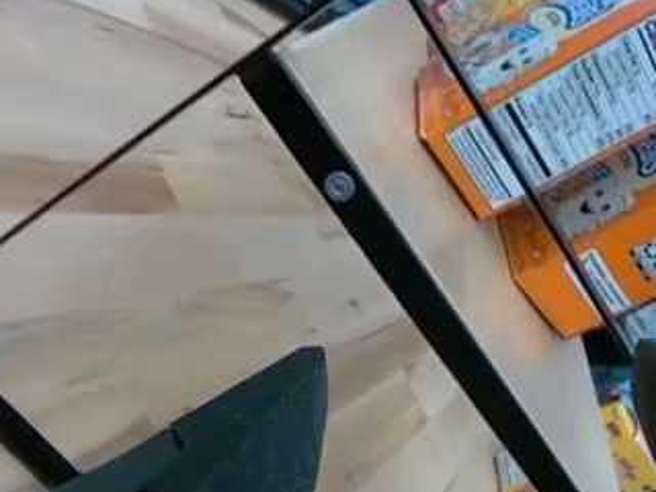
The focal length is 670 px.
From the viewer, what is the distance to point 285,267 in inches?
16.82

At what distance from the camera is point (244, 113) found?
493 millimetres

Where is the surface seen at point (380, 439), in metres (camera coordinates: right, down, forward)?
(0.034, 0.122, 0.416)

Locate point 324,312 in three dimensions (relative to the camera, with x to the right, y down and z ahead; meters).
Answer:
(-0.001, 0.044, 0.440)

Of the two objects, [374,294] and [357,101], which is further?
[374,294]

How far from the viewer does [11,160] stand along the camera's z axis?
291 mm

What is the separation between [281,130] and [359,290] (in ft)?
1.136

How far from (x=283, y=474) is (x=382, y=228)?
92mm

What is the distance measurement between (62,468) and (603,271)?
8.08 inches

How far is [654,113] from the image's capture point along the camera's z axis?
0.677ft

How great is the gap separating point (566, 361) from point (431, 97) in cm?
12.1

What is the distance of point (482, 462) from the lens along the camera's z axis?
0.535 m

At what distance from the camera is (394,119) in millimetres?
215

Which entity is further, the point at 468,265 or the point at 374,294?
the point at 374,294

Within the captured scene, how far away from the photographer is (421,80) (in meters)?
0.263

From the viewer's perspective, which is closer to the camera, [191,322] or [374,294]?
[191,322]

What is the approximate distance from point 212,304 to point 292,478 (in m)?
0.265

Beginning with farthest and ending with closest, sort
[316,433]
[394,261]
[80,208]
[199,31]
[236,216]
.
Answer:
[199,31]
[236,216]
[80,208]
[394,261]
[316,433]

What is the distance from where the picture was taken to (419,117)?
241mm

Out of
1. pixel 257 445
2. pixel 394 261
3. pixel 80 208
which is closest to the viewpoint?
pixel 257 445

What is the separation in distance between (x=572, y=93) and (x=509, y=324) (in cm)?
7.9

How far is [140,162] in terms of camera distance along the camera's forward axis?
0.361m

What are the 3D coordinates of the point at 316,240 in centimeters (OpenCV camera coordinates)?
(-0.6, -0.4, 48.2)
